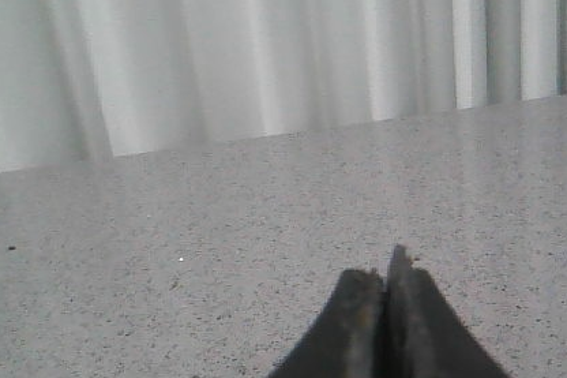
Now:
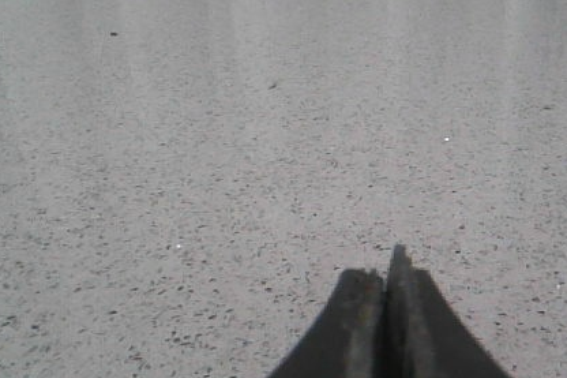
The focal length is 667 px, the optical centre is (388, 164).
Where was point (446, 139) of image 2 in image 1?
hidden
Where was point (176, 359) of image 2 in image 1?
out of view
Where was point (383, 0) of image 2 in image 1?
[263, 146]
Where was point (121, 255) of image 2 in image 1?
out of view
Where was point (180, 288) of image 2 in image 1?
out of view
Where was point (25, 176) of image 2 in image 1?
out of view
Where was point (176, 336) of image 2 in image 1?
out of view
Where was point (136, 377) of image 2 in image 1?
out of view
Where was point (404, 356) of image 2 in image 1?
on the gripper
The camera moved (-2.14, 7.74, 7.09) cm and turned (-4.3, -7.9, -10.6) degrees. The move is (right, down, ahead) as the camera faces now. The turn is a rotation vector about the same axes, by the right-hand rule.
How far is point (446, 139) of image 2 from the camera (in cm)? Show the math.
In image 1: hidden, so can't triangulate
Depth ≈ 37.8 cm
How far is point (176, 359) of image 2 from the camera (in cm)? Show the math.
In image 1: out of view, so can't triangulate
Depth ≈ 21.5 cm
